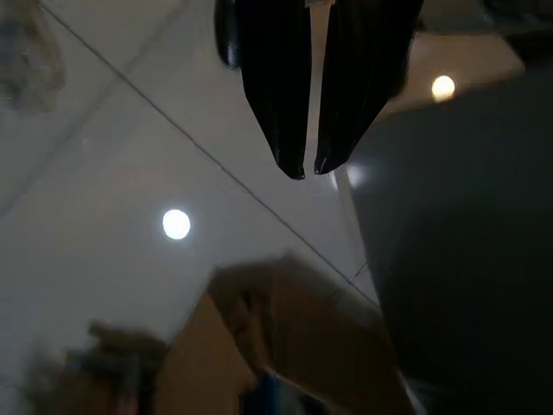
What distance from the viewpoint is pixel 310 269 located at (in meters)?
0.722

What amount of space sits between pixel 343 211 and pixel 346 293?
181 millimetres

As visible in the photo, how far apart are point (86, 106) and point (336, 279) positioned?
0.585 m

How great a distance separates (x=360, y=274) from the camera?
29.13 inches

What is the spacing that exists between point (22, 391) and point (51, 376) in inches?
2.74

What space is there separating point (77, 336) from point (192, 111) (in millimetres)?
581

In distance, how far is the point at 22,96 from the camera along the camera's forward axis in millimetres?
628

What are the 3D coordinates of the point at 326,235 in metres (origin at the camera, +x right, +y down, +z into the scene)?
(0.100, 0.065, 0.710)

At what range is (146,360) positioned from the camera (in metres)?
0.783

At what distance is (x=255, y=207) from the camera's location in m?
0.700

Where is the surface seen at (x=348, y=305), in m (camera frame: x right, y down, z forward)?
(0.155, 0.221, 0.757)

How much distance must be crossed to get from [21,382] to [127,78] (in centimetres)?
72.6

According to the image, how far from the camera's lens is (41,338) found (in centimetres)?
80.1

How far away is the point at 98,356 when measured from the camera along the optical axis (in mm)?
776

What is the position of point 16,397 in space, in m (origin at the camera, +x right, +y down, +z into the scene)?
(-0.587, 0.438, 0.794)

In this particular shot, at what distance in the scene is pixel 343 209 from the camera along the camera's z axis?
70.8 centimetres

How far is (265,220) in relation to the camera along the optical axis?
70.5cm

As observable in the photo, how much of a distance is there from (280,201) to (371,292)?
0.923ft
